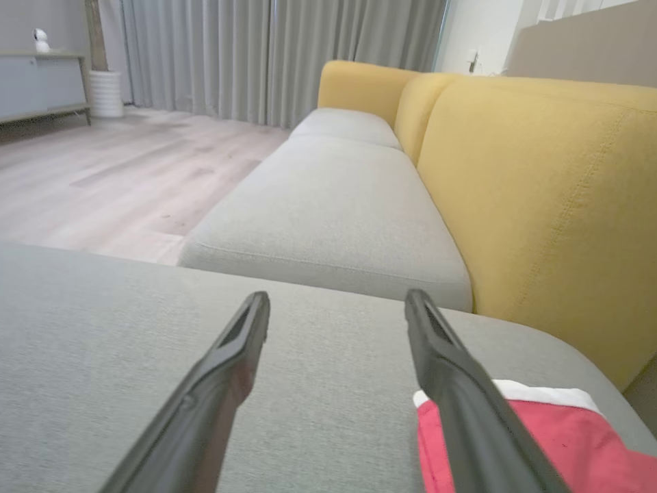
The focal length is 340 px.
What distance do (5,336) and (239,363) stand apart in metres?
0.360

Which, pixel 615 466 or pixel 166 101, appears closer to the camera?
pixel 615 466

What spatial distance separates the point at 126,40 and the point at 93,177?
8.360 feet

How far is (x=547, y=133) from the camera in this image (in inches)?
21.28

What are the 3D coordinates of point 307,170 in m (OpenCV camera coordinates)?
(-0.058, -0.211, 0.968)

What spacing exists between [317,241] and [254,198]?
0.207 meters

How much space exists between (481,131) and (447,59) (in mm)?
2327

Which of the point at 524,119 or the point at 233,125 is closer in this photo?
the point at 524,119

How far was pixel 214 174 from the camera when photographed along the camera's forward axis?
2004 mm

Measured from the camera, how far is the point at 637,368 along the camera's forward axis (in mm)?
559

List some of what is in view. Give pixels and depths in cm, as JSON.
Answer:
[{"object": "garment", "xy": [551, 439], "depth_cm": 21.8}]

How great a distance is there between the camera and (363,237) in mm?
657

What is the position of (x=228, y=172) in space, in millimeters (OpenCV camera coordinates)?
(-604, -446, 2084)

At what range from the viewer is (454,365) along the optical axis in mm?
75

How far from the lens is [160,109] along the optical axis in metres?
3.743

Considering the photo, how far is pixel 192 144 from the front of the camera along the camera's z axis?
258.6 centimetres

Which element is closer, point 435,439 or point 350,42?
point 435,439

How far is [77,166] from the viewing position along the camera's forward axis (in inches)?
73.88
